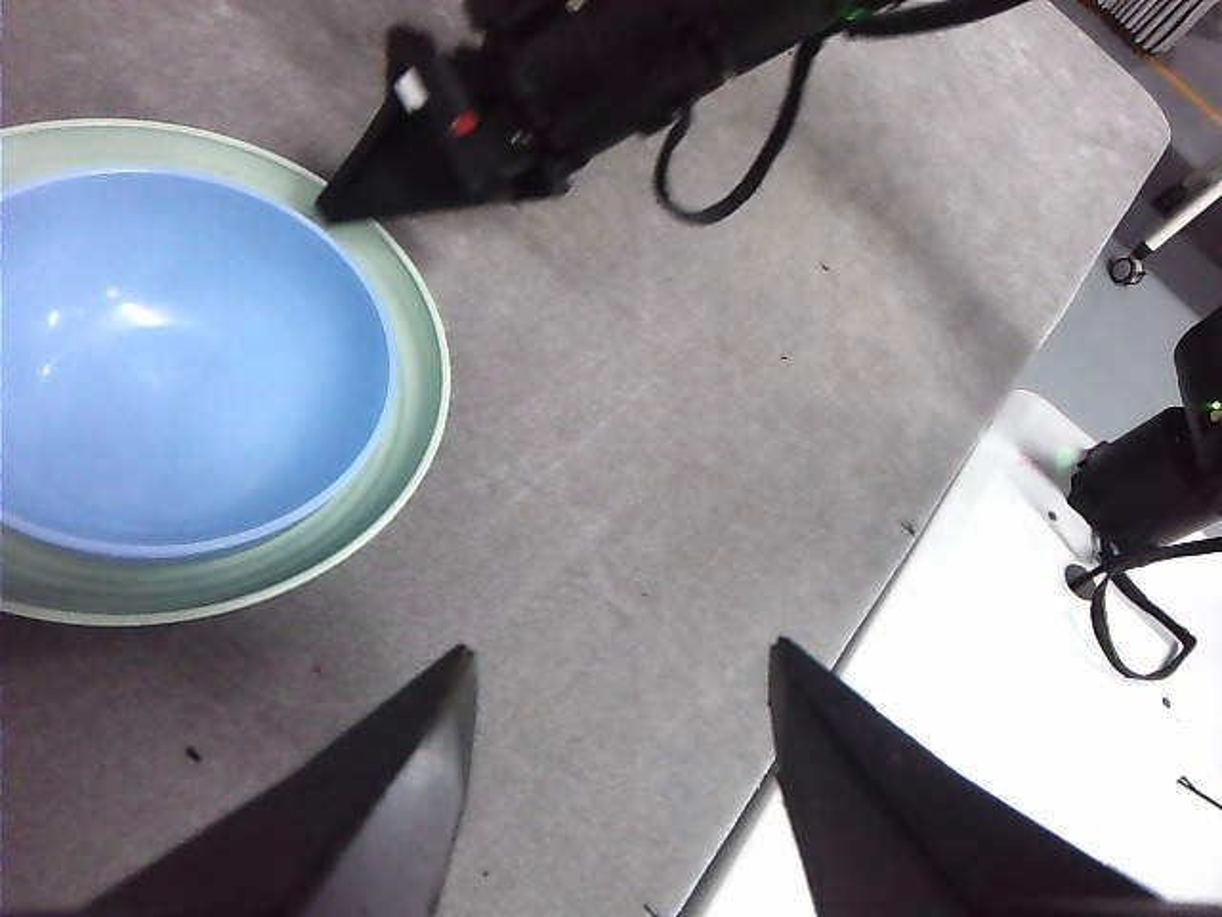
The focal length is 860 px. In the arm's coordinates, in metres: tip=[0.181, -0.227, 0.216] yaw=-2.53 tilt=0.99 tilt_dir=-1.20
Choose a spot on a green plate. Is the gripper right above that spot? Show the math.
Green plate: pixel (52, 583)
Going straight down, the gripper lands at: (424, 878)
Offset right in the image ≈ -0.120 m
Offset up in the image ≈ 0.066 m
Image right, in the arm's axes = (cos(yaw), sin(yaw)) = (cos(-2.53), sin(-2.53)) = (-0.819, -0.574)
Image up, in the arm's axes = (-sin(yaw), cos(yaw)) = (0.574, -0.819)
Move = offset right · image right + offset up · image up = -0.120 · (-0.819, -0.574) + 0.066 · (0.574, -0.819) = (0.136, 0.015) m
Target = tip + move = (0.181, -0.227) + (0.136, 0.015) = (0.317, -0.212) m
Length of the move = √(0.136² + 0.015²) = 0.137 m
Lined up (within 0.02 m)? 0.137 ≥ 0.02, so no
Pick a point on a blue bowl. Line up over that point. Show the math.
Blue bowl: pixel (201, 358)
Going straight down, the gripper lands at: (424, 878)
Offset right in the image ≈ -0.105 m
Offset up in the image ≈ 0.165 m
Image right, in the arm's axes = (cos(yaw), sin(yaw)) = (cos(-2.53), sin(-2.53)) = (-0.819, -0.574)
Image up, in the arm's axes = (-sin(yaw), cos(yaw)) = (0.574, -0.819)
Move = offset right · image right + offset up · image up = -0.105 · (-0.819, -0.574) + 0.165 · (0.574, -0.819) = (0.181, -0.075) m
Target = tip + move = (0.181, -0.227) + (0.181, -0.075) = (0.362, -0.302) m
Length of the move = √(0.181² + (-0.075)²) = 0.196 m
Lined up before moving (within 0.02 m)? 0.196 ≥ 0.02, so no
